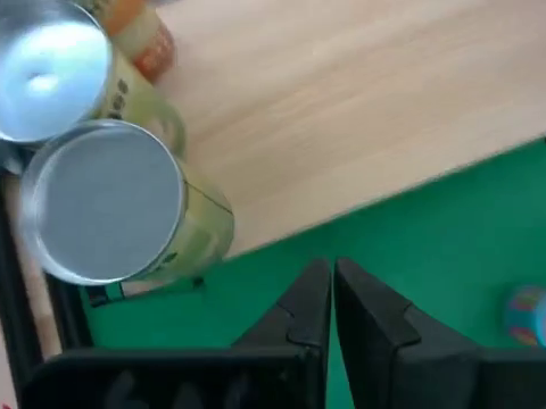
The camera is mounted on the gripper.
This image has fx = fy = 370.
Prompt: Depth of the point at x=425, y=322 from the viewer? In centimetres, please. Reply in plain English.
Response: The distance from the camera to the point at x=425, y=322 is 6.5 centimetres.

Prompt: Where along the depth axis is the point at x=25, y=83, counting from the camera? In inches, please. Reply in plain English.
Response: Measured from the camera, the point at x=25, y=83 is 6.4 inches away.

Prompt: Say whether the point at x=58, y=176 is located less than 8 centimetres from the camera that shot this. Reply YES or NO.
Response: NO.

